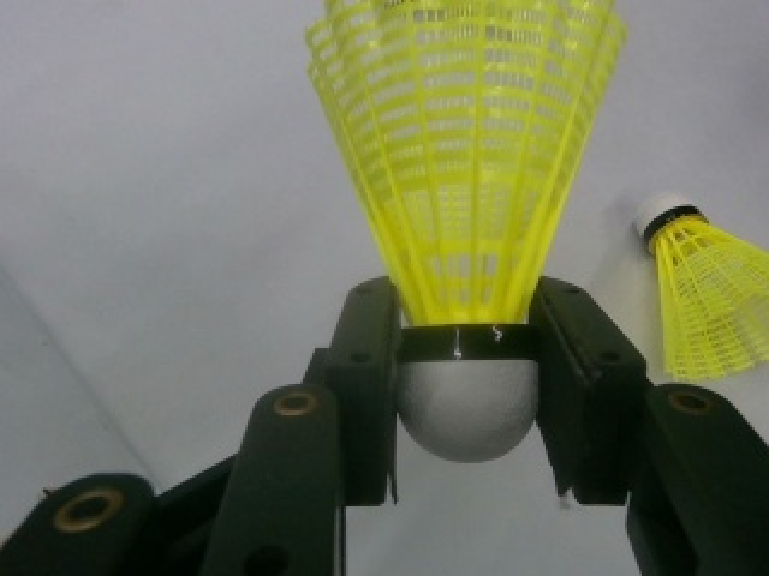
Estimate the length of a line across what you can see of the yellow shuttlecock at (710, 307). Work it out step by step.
True span ≈ 5.9 cm
Edge pixels: (672, 375), (747, 243)
Span in pixels = √((747 − 672)² + (375 − 243)²) = 152 px
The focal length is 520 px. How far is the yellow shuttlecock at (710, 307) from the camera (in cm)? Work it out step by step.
Depth = focal length × true span / span in pixels = 520 × 5.9 / 152 = 20.2 cm
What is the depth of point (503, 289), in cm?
8.9
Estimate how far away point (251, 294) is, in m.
0.209
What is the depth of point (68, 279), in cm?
20.1
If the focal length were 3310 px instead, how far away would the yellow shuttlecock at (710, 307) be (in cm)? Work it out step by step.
Depth = focal length × true span / span in pixels = 3310 × 5.9 / 152 = 128.5 cm
